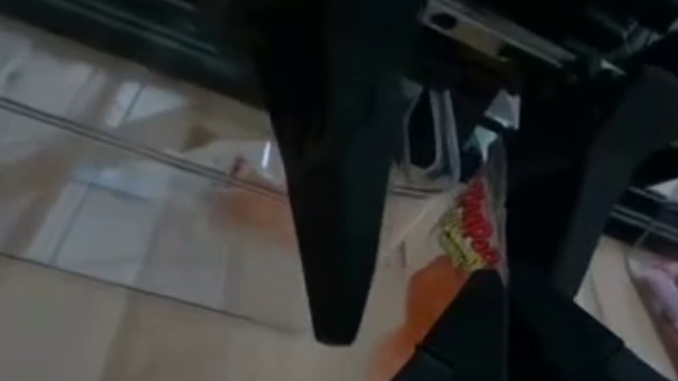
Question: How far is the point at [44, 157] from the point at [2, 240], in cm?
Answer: approx 5.6 centimetres

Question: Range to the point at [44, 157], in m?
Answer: Close to 0.317 metres.

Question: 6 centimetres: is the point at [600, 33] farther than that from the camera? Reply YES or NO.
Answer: YES

